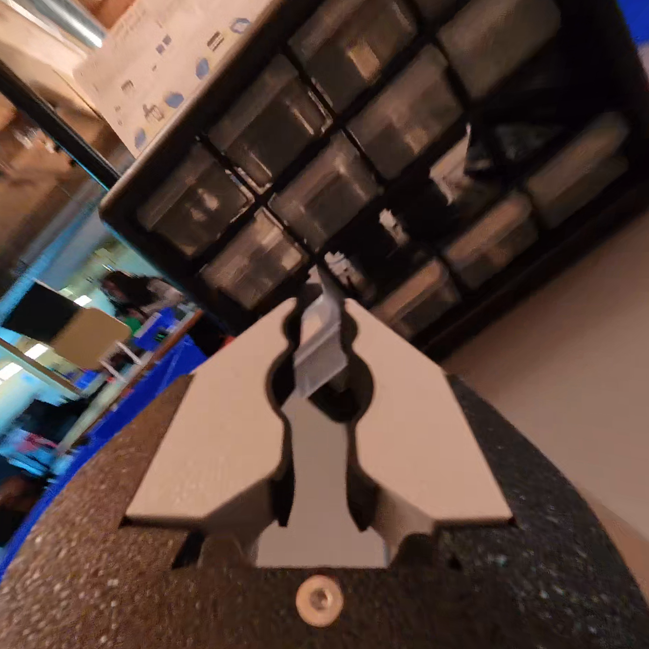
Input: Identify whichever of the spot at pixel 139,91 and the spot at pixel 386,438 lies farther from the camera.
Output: The spot at pixel 139,91.
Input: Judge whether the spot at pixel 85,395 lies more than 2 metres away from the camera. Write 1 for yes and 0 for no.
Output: 1
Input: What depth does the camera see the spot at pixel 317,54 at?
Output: Approximately 0.191 metres.
